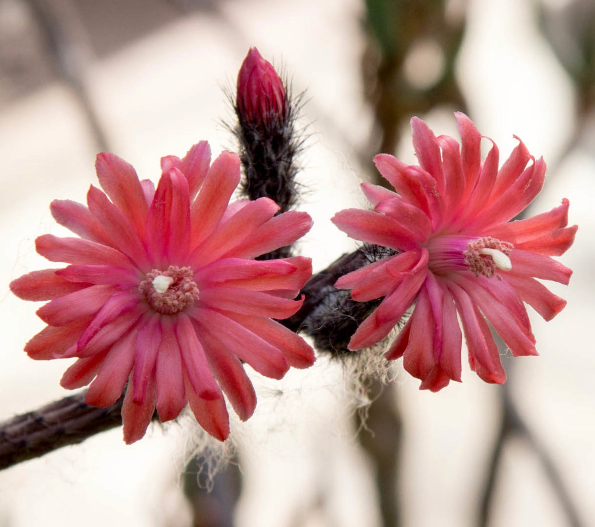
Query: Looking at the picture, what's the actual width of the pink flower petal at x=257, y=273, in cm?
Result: 0.4 centimetres
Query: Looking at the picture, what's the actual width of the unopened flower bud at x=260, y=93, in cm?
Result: 0.9 centimetres
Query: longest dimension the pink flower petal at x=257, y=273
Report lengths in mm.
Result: 17 millimetres
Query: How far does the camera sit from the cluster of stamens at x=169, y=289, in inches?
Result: 5.5 inches
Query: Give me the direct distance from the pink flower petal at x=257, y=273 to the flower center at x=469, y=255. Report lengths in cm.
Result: 3.3 centimetres
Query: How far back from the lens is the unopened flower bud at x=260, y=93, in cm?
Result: 16.7 centimetres
